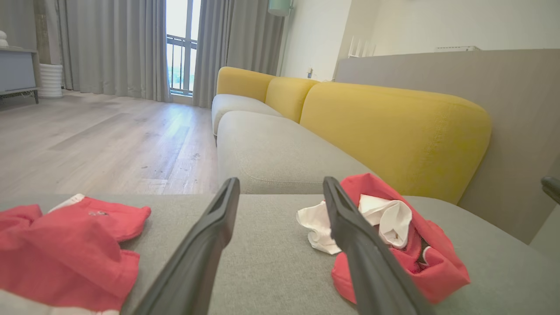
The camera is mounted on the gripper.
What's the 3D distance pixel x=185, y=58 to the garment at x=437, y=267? 3862 millimetres.
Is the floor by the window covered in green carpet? No, it's a bare wood-look floor.
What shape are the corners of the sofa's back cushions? The corners of the back cushions are rounded.
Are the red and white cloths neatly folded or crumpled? The red and white cloths are crumpled.
